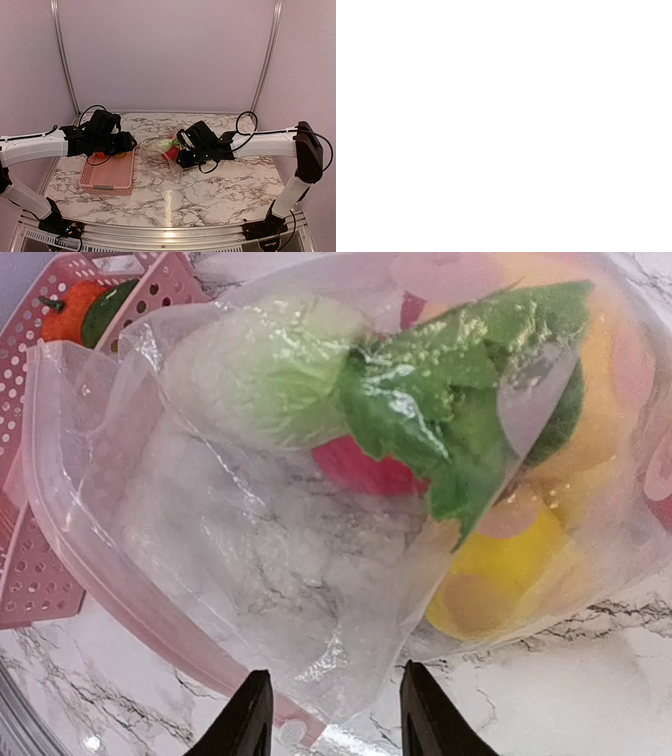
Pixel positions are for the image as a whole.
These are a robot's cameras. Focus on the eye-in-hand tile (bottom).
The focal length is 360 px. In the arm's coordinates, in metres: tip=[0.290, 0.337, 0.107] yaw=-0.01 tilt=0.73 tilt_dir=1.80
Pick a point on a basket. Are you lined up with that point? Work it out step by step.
Basket: at (31, 578)
Where the gripper would land if lowered straight down: (369, 637)
Error right in the image ~ -0.204 m
Error up in the image ~ 0.021 m
Image right, in the arm's axes = (cos(yaw), sin(yaw)) = (cos(-0.01), sin(-0.01)) = (1.000, -0.010)
Image up, in the arm's axes = (-sin(yaw), cos(yaw)) = (0.010, 1.000)
Move = error right * image right + error up * image up = -0.204 * (1.000, -0.010) + 0.021 * (0.010, 1.000) = (-0.204, 0.023) m
New position = tip + move = (0.290, 0.337) + (-0.204, 0.023) = (0.086, 0.360) m
Distance to move = sqrt((-0.204)**2 + 0.023**2) = 0.205 m
Lined up (within 0.02 m)? 0.205 >= 0.02, so no
